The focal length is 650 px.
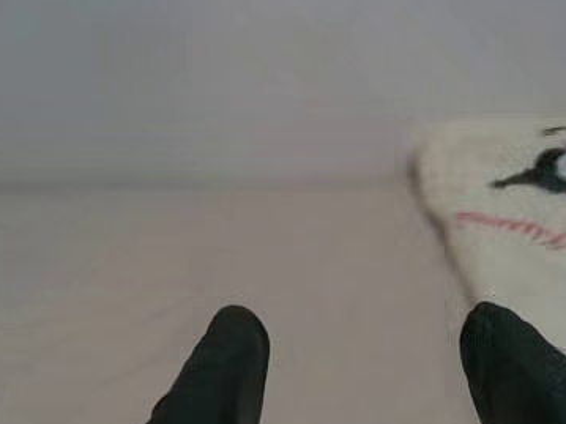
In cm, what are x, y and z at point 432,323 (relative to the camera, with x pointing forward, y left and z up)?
(70.8, -16.6, -12.5)

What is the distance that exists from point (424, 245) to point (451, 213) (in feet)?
0.172

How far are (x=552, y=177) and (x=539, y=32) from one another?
203 millimetres

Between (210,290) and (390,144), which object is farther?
(390,144)

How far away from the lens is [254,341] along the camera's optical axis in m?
0.092

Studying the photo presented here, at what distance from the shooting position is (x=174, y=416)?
0.234 feet

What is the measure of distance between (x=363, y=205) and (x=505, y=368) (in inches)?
33.19

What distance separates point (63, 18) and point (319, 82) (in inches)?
13.80

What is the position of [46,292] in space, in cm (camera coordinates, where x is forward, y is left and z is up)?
(78.9, 28.8, -9.9)

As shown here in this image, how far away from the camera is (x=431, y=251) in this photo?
32.40 inches

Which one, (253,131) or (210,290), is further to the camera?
(253,131)

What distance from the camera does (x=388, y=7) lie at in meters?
0.891

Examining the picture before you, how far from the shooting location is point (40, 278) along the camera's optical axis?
80.6 centimetres

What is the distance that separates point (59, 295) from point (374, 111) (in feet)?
1.650

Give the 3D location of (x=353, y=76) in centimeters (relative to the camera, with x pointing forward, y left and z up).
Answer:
(92.9, -10.0, 18.9)

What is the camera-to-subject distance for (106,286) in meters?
0.792

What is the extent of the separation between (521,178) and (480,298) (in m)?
0.252

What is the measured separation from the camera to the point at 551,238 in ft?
2.487

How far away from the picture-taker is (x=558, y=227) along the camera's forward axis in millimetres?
778

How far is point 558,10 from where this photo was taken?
896 mm
